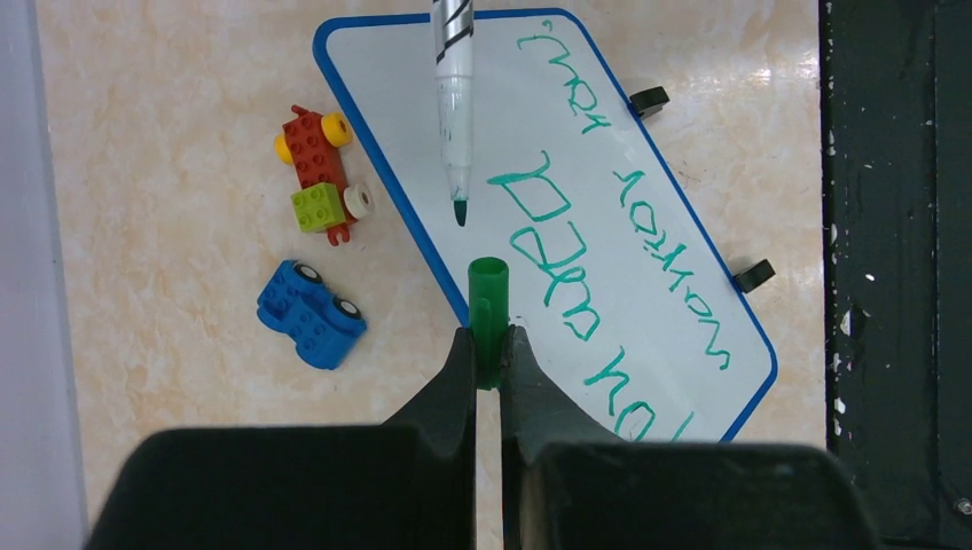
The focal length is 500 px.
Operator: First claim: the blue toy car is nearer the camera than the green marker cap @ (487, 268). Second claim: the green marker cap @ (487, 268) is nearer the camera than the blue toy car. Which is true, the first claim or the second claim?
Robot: The second claim.
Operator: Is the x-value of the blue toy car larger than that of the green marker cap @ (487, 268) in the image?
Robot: No.
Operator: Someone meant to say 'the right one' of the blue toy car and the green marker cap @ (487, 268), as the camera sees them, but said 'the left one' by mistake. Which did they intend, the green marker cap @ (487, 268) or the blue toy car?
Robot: The green marker cap.
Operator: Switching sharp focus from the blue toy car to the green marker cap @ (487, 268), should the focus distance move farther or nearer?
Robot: Nearer.
